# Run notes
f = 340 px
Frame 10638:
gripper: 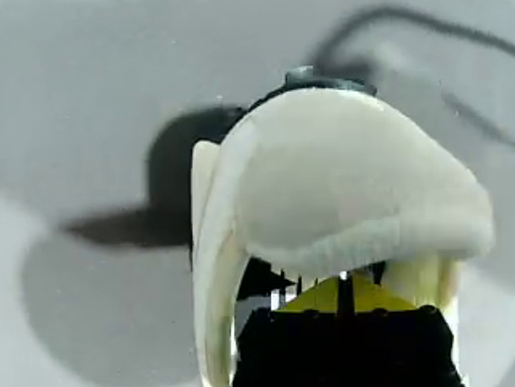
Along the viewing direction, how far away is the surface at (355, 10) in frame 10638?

Its depth is about 153 mm.

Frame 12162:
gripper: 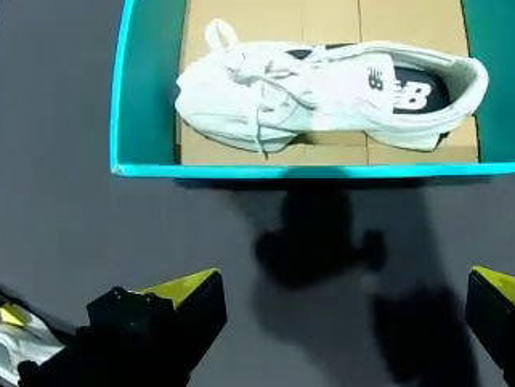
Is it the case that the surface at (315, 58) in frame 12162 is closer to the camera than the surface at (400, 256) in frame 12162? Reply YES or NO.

YES

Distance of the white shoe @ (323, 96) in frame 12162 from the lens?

Its depth is about 253 mm.

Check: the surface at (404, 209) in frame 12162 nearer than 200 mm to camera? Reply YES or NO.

NO

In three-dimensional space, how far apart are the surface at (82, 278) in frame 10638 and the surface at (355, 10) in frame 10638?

Roughly 202 mm in a straight line.

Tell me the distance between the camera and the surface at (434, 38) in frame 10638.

Depth: 159 mm.

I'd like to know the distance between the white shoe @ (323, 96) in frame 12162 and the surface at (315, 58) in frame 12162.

Straight line: 38 mm.

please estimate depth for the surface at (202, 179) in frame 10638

That's 159 mm.

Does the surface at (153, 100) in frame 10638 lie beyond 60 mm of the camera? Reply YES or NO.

YES

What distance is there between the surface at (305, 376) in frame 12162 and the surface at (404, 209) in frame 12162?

My estimate is 236 mm.

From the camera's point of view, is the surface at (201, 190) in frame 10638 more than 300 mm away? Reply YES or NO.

NO

